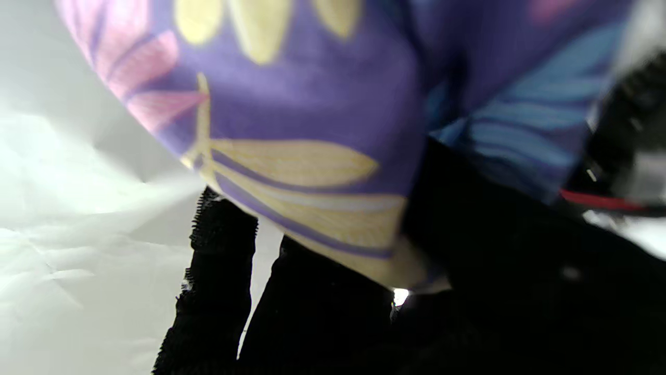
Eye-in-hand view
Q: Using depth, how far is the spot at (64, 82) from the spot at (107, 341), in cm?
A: Close to 52.2 centimeters.
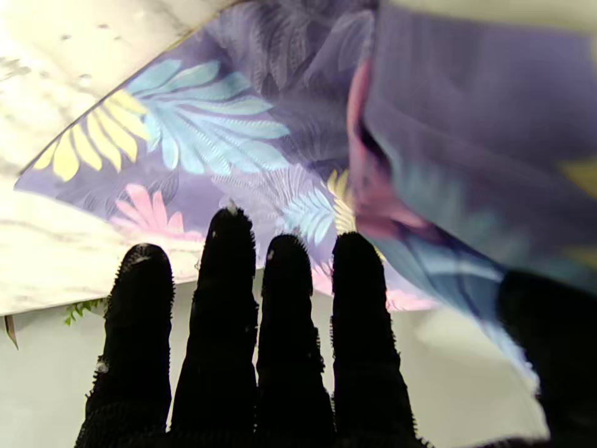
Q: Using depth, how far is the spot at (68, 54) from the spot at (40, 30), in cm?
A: Close to 1.2 centimeters.
